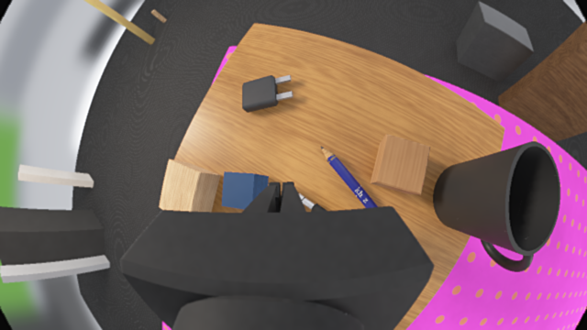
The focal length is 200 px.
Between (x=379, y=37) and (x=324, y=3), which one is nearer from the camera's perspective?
(x=379, y=37)

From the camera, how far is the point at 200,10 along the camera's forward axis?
1593 mm

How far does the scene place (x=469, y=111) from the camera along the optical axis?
16.4 centimetres

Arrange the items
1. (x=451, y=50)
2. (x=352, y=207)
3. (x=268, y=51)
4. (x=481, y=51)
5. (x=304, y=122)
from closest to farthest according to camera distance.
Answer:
(x=352, y=207) < (x=304, y=122) < (x=268, y=51) < (x=481, y=51) < (x=451, y=50)

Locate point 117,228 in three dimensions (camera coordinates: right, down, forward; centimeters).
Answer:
(-192.7, 69.9, 155.5)

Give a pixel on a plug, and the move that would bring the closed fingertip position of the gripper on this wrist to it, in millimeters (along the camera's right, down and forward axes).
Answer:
(263, 93), offset (-25, -101, 69)

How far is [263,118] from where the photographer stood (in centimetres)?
22.8

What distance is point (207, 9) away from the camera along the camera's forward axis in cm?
155.5

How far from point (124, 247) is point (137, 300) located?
0.632 metres

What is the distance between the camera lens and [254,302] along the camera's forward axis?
1.44 inches

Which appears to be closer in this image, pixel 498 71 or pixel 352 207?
pixel 352 207

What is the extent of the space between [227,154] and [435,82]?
10.27 inches

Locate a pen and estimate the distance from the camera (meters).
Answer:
(348, 179), 0.185 meters

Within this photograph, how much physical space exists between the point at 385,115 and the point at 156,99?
201.8cm

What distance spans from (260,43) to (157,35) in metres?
2.720

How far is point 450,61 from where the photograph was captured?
90.2cm

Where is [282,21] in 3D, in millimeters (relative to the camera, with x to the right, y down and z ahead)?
(-79, -1078, 1257)

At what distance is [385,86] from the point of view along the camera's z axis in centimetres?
19.4

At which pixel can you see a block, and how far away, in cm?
(241, 188), 18.7 cm

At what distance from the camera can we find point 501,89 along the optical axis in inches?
30.50

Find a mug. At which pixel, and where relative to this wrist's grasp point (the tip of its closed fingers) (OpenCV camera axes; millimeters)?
[486, 201], offset (124, 1, -65)
